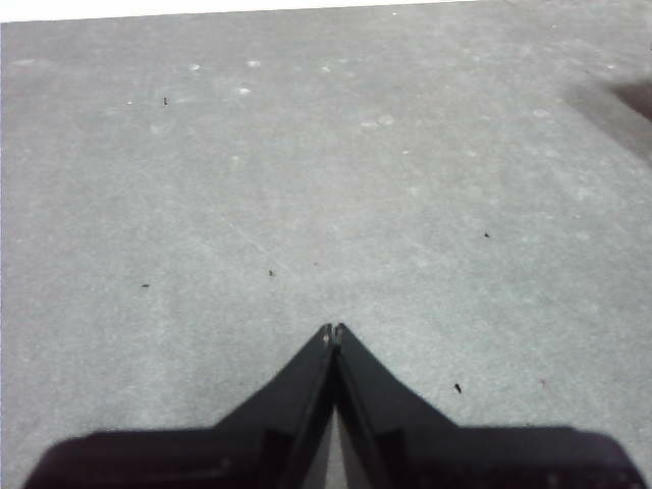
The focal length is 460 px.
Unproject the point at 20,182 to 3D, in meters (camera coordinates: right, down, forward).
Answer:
(-0.231, -0.046, 0.342)

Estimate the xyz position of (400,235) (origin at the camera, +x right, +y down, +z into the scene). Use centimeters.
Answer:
(4.5, -0.6, 30.9)

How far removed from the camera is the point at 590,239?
0.310 meters

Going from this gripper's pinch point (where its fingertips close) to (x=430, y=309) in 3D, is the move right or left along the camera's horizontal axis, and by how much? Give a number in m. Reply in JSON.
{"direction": "right", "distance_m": 0.055}

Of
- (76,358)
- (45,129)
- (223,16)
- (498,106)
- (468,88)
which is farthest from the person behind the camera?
(223,16)

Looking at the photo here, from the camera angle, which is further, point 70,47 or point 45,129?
point 70,47

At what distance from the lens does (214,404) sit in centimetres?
21.7

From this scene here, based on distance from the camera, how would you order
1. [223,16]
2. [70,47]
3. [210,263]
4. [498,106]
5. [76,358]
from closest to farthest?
1. [76,358]
2. [210,263]
3. [498,106]
4. [70,47]
5. [223,16]

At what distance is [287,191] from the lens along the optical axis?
344mm

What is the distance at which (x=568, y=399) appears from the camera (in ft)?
0.733

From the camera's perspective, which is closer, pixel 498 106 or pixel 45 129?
pixel 45 129

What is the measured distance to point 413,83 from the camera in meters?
0.493

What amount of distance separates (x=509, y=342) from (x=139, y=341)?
195mm

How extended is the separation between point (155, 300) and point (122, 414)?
0.225ft

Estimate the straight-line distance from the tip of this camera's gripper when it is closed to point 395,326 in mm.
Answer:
126

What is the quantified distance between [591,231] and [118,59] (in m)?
0.505

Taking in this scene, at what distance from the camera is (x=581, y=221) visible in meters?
0.325

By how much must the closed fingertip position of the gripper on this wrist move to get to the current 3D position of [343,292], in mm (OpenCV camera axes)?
(6, 1, 137)

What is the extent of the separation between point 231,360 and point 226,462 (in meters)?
0.190

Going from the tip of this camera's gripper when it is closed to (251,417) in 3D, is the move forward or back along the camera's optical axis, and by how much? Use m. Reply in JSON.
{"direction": "back", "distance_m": 0.051}

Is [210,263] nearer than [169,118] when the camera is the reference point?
Yes

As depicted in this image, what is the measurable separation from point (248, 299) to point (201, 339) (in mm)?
35

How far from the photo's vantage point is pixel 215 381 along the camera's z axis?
0.741ft

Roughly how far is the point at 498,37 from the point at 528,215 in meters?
0.378

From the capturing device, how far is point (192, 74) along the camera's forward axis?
495 millimetres

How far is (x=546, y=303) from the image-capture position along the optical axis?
0.268 metres

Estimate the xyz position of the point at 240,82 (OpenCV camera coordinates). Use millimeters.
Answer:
(-97, -171, 485)
